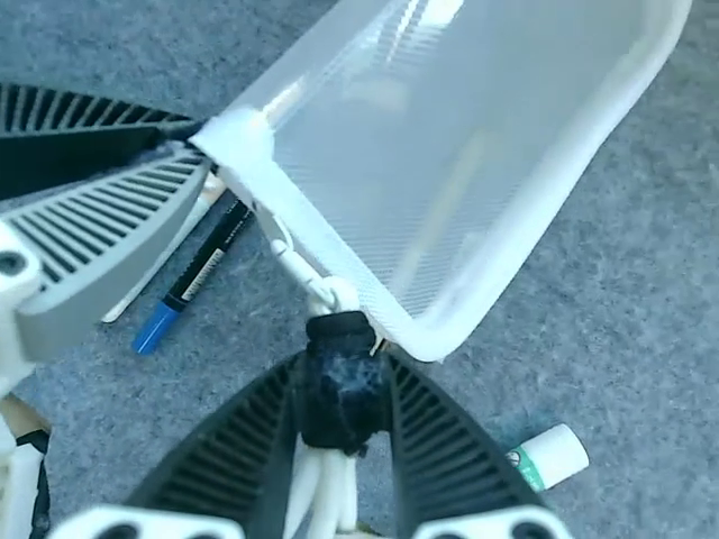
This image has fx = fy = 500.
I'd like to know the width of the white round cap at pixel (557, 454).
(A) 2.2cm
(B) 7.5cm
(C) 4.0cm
A
